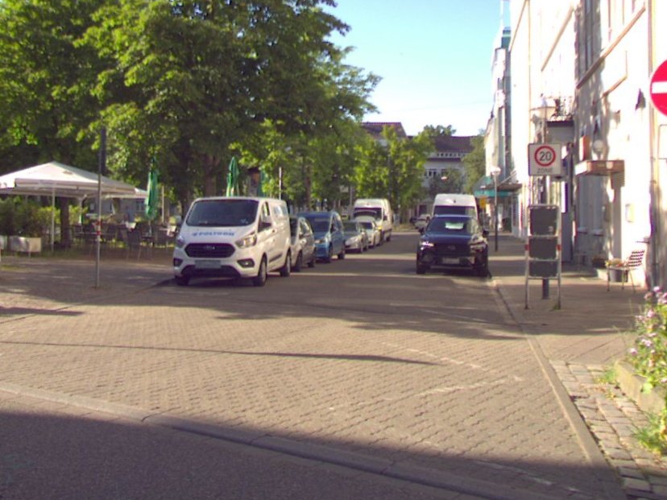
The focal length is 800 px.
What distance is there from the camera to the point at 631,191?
60.2 feet

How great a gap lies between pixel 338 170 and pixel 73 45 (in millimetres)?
25035

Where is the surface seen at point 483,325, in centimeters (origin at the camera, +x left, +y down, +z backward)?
(-197, 97, -1100)

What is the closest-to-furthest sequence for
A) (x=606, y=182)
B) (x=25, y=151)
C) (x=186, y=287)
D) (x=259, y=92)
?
(x=186, y=287) < (x=606, y=182) < (x=259, y=92) < (x=25, y=151)

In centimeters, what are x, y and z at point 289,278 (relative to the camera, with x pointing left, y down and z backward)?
(102, 63, -1831)

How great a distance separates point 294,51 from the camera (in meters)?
25.3

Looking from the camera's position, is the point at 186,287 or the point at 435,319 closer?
the point at 435,319

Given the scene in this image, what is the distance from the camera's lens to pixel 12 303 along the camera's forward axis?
12.6 meters

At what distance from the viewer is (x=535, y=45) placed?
41.7m

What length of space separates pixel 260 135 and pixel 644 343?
823 inches

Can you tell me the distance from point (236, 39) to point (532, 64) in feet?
82.5

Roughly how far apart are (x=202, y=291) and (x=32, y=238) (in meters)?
11.5

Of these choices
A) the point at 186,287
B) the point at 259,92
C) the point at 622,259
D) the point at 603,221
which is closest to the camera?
the point at 186,287

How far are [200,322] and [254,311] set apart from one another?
4.22 ft

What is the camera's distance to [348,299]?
14.1 meters

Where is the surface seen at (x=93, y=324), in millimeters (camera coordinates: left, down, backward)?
(3179, 966, -10462)

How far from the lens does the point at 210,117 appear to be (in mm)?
23607

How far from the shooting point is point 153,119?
23.5 metres

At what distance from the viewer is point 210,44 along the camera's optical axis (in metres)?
24.3

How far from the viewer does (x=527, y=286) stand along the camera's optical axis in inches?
661

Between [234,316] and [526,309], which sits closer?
[234,316]

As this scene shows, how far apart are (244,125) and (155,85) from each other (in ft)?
17.4

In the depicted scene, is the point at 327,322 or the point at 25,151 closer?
the point at 327,322
